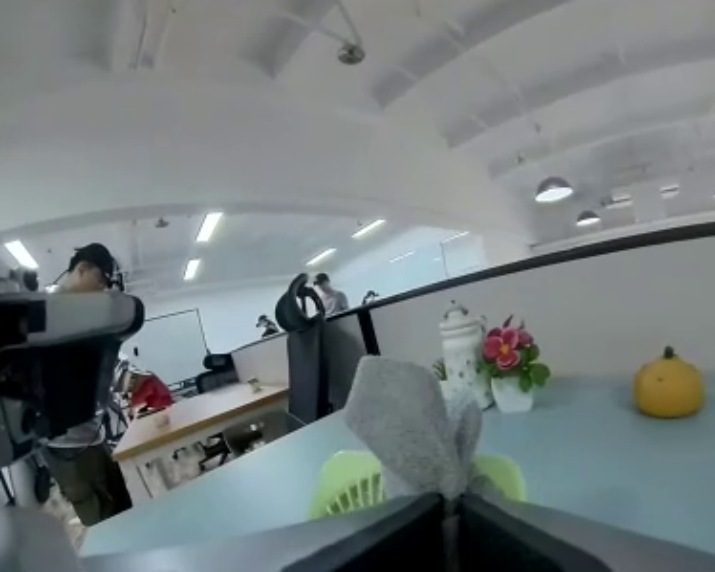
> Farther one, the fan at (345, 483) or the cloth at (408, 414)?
The fan is further.
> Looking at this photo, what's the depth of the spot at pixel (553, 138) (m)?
It's 3.952m away.
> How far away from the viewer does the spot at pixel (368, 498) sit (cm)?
14.1cm.
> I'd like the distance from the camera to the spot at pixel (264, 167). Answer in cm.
Roughly 282.2cm from the viewpoint.
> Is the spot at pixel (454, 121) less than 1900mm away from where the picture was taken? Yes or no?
no
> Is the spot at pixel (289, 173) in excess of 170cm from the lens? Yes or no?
yes
